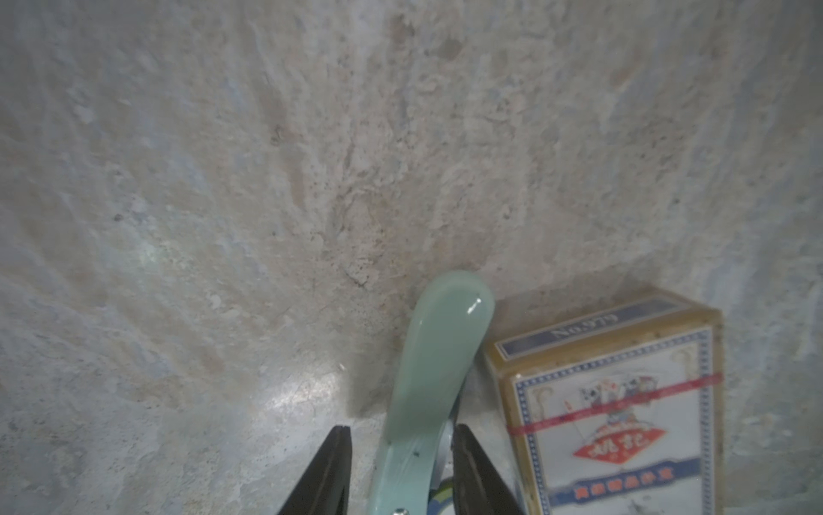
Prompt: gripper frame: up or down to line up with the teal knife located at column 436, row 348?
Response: up

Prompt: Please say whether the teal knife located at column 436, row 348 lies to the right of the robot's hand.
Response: yes

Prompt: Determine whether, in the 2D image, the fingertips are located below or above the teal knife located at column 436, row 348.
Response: below

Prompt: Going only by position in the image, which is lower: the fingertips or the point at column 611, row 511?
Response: the point at column 611, row 511

